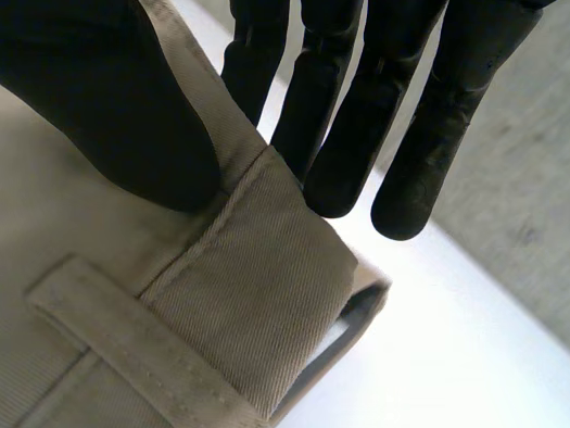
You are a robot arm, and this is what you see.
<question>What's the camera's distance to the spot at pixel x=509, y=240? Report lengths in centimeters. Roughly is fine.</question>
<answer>The spot at pixel x=509, y=240 sits about 57cm away.</answer>
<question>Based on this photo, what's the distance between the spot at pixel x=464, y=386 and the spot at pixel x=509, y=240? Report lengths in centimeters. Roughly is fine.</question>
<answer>Roughly 31cm.</answer>
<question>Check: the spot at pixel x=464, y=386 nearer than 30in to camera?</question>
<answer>Yes</answer>
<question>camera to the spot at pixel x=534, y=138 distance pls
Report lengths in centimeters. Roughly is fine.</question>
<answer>Approximately 55cm.</answer>
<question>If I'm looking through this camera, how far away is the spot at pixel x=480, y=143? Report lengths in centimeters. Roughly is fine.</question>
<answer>Roughly 58cm from the viewpoint.</answer>
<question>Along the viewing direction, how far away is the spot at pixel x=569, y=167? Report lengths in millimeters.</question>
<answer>About 530mm.</answer>
